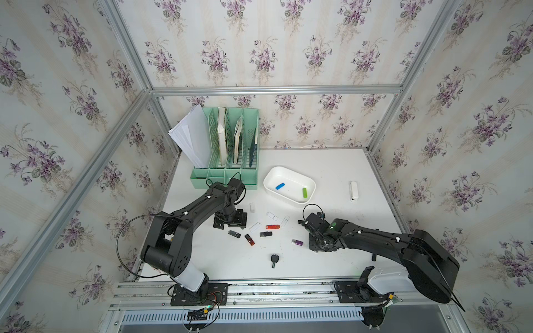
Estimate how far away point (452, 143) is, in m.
0.756
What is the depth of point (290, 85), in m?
0.983
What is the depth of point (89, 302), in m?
0.650
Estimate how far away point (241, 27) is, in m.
0.801
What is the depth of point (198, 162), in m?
1.043
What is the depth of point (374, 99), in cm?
104.5
